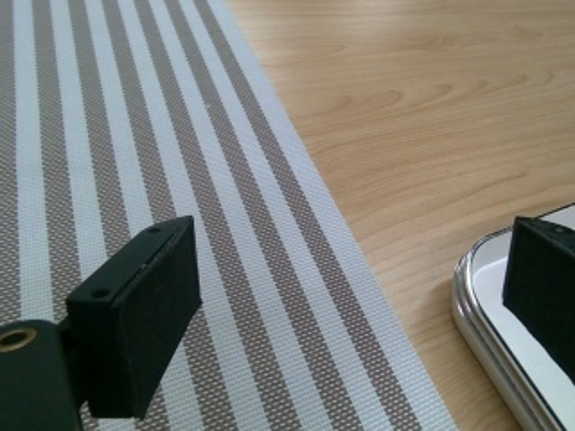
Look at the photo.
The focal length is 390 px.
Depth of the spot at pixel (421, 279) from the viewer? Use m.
It's 0.19 metres away.
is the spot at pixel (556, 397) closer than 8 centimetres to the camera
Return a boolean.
False
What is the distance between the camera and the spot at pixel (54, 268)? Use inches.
I'd say 7 inches.
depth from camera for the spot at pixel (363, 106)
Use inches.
11 inches or so.
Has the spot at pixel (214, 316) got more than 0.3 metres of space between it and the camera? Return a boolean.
False
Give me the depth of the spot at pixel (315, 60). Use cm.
The spot at pixel (315, 60) sits about 30 centimetres away.
